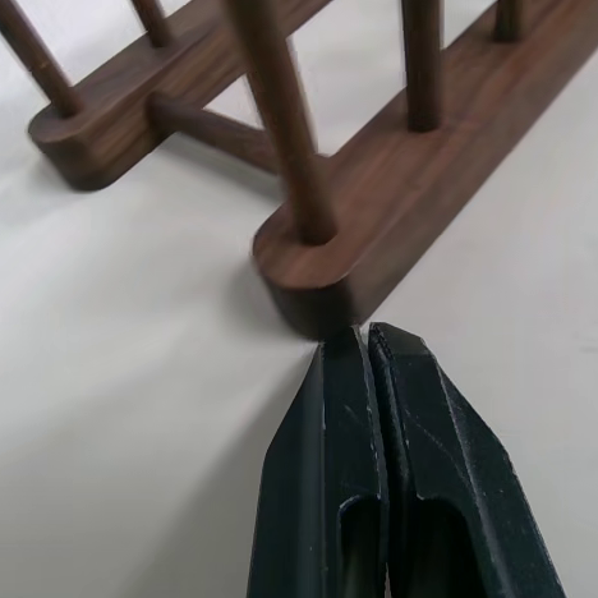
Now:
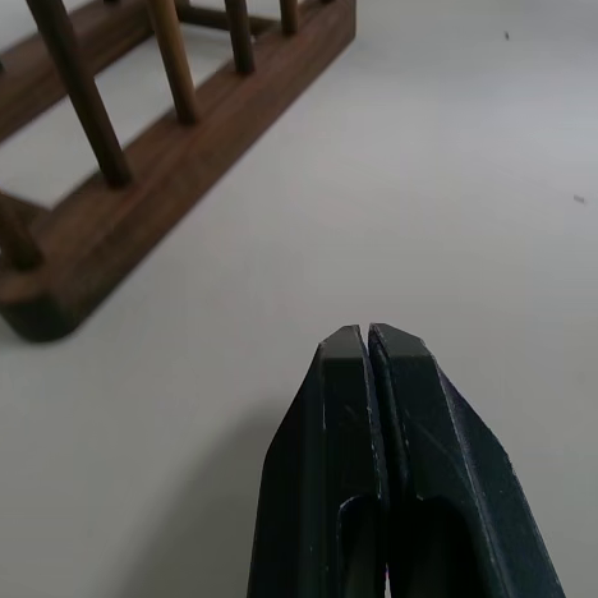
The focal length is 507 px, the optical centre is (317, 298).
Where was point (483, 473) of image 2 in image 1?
on the gripper
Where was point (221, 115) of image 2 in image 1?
[555, 28]
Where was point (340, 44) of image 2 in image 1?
out of view
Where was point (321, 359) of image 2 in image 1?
on the gripper
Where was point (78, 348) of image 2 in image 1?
hidden
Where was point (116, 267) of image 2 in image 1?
[417, 243]
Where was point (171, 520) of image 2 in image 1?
out of view
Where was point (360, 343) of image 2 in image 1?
on the gripper
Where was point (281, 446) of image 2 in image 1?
on the gripper
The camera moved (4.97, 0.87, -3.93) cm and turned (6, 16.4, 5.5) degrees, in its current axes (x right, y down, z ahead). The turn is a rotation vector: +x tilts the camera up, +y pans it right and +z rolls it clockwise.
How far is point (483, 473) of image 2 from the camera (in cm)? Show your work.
Same point in image 1: it moves with the camera, so can't triangulate
Estimated depth ~ 6.2 cm
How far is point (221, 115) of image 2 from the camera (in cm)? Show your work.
Same point in image 1: (555, 28)
Lens distortion: small
With the camera's turn undone = (555, 28) rotated by (-6, -16.4, -5.5) degrees = (368, 98)
Parallax in x = 368 - 221 = 147 px
Pixels from centre = 368 - 317 = 51 px
Depth = (focal length * move right - pixels from centre * move ahead) / parallax = (507 * 4.97 - 51 * (-3.93)) / 147 = (2519.79 - (-200.43)) / 147 = 2720.22 / 147 = 18.5 cm
